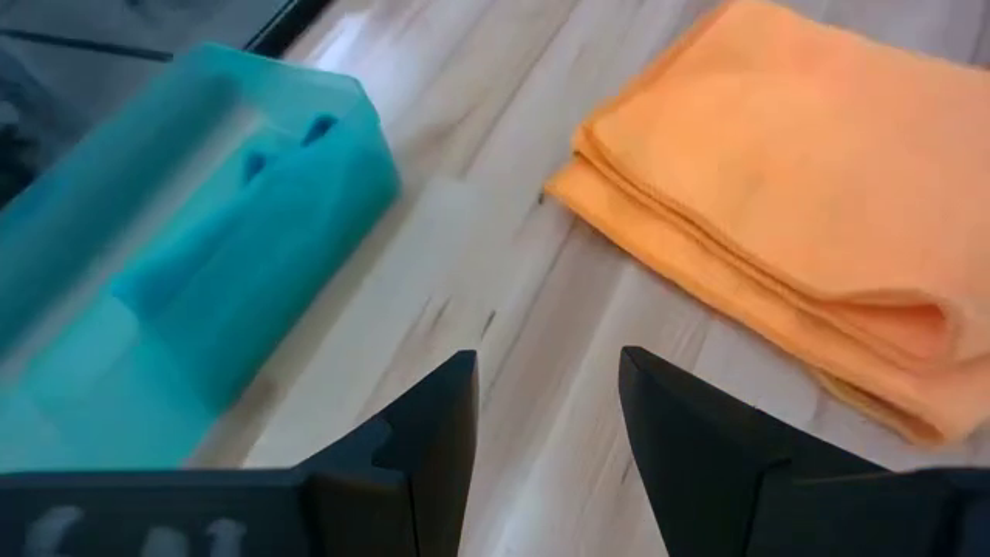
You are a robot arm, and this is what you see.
The lateral offset of the orange towel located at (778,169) from the gripper fingertips is 11.7 cm right.
Only counting the approach direction, the orange towel is forward of the fingertip plane by 13.5 cm.
